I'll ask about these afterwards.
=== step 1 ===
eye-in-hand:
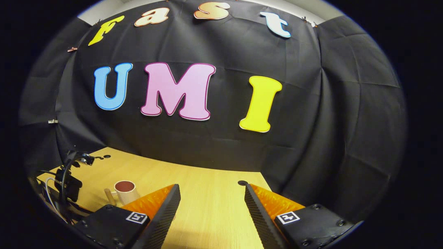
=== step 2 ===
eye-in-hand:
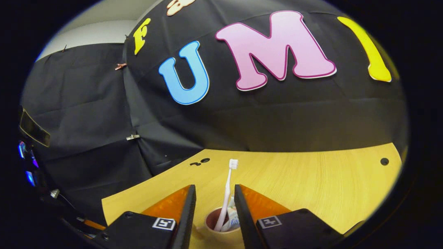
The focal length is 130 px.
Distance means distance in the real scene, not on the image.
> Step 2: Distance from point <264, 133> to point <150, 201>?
Around 551 mm.
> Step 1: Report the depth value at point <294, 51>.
Approximately 588 mm.
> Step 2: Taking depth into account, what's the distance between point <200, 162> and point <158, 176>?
They're about 245 mm apart.
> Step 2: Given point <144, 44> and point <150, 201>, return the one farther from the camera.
The more distant is point <144, 44>.
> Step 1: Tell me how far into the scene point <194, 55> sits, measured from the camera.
561 mm, roughly.
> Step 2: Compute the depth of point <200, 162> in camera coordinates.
Looks like 629 mm.
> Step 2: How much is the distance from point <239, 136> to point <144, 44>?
Best guess: 866 mm.
